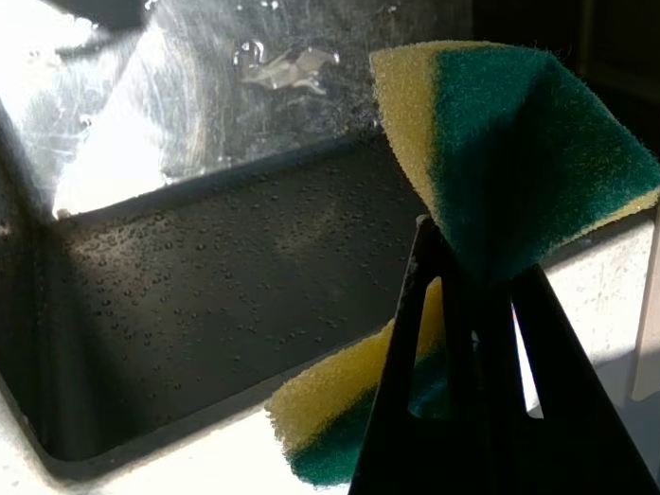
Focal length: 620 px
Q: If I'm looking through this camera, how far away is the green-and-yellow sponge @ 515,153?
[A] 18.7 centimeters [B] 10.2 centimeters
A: B
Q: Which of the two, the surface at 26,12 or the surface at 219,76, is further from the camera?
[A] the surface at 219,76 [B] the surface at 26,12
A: A
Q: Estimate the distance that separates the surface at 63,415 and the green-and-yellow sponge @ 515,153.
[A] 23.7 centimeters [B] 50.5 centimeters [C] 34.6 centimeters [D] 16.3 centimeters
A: A
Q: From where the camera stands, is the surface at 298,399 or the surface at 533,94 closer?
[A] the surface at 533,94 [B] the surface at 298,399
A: A
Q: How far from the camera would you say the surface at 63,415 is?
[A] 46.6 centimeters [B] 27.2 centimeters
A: B
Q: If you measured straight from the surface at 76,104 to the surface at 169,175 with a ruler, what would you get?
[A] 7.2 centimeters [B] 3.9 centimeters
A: A
